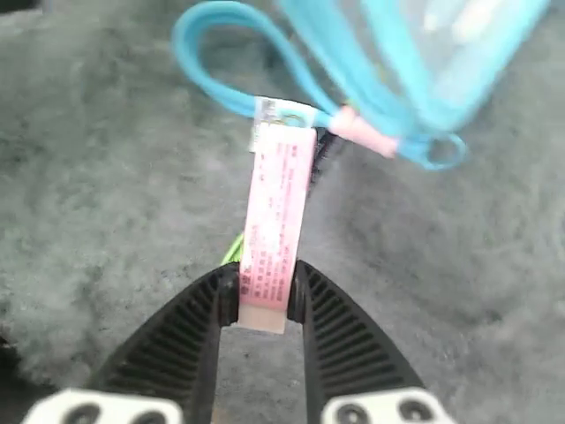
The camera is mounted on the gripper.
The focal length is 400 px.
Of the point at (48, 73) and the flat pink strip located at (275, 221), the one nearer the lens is the flat pink strip located at (275, 221).
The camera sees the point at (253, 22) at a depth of one hundred ninety-one millimetres.
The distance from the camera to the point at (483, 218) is two hundred twenty-seven millimetres.
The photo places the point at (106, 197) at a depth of two hundred two millimetres.
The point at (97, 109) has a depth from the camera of one hundred ninety-five millimetres.
